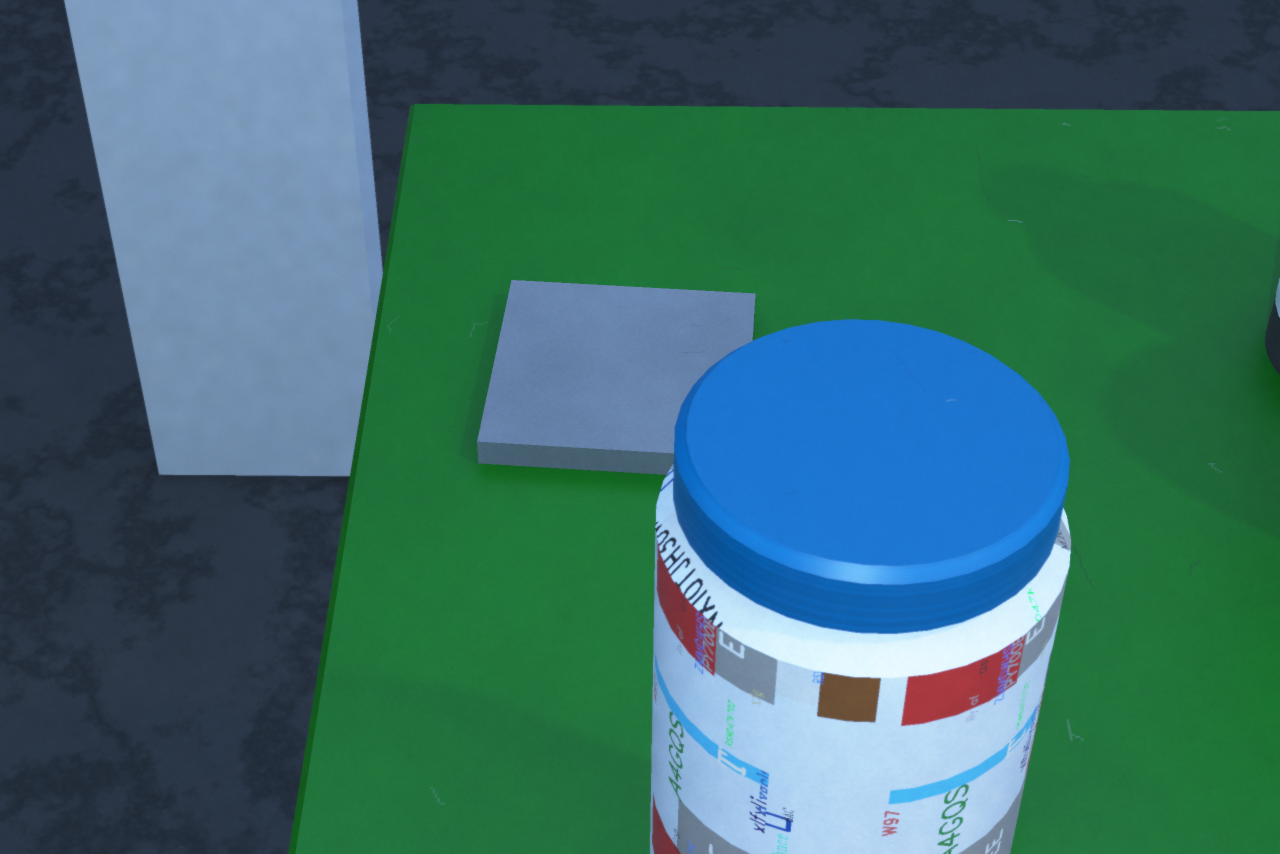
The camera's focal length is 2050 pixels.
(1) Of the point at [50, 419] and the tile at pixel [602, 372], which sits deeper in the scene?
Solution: point at [50, 419]
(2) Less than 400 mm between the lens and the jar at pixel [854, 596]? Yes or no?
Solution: yes
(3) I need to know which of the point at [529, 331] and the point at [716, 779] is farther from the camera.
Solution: point at [529, 331]
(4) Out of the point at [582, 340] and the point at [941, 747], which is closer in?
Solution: point at [941, 747]
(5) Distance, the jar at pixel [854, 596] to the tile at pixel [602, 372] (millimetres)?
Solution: 265
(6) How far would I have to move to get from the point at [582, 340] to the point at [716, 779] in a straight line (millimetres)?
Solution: 247
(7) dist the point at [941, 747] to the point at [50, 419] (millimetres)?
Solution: 1621
